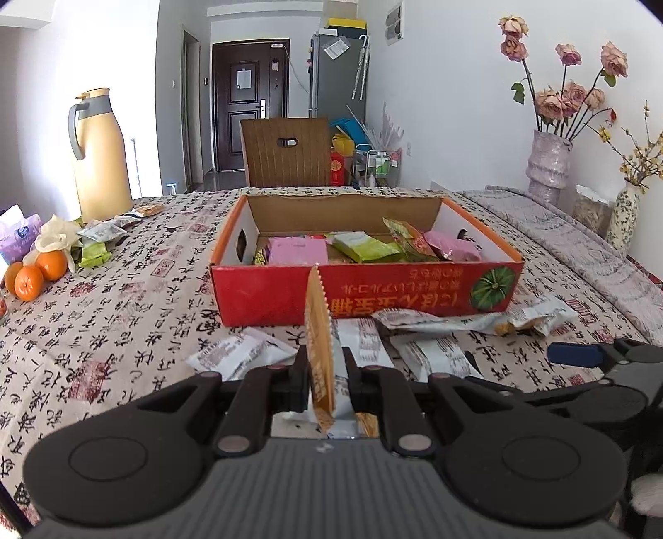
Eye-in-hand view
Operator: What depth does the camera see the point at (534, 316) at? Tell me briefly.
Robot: 25.2 cm from the camera.
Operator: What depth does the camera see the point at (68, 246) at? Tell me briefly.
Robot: 36.4 cm from the camera.
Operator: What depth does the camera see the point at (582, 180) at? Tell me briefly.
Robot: 63.9 cm from the camera.
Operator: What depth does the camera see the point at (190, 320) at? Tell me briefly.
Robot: 29.8 cm from the camera.
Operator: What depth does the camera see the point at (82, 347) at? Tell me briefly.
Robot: 24.2 cm from the camera.
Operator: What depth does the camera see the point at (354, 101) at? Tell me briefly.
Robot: 275.2 cm from the camera.
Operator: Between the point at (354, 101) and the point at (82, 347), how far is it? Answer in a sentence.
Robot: My estimate is 315.6 cm.
